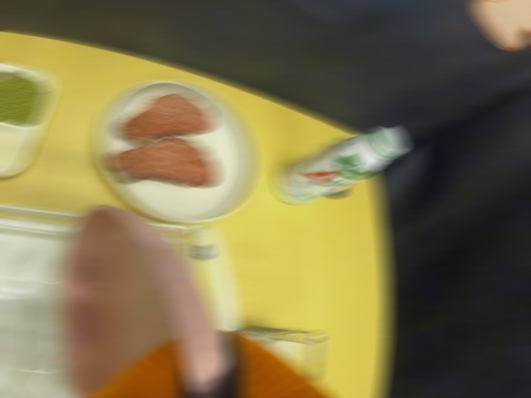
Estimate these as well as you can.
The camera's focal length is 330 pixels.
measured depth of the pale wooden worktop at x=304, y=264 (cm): 47.9
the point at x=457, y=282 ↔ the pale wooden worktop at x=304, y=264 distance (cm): 51.0
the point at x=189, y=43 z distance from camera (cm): 43.7
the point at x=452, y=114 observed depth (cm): 64.6
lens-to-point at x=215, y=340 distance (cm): 10.4
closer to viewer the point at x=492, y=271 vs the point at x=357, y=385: point at x=357, y=385
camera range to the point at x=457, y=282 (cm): 71.1
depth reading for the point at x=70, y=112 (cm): 33.5
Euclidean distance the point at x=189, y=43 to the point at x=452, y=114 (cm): 58.6
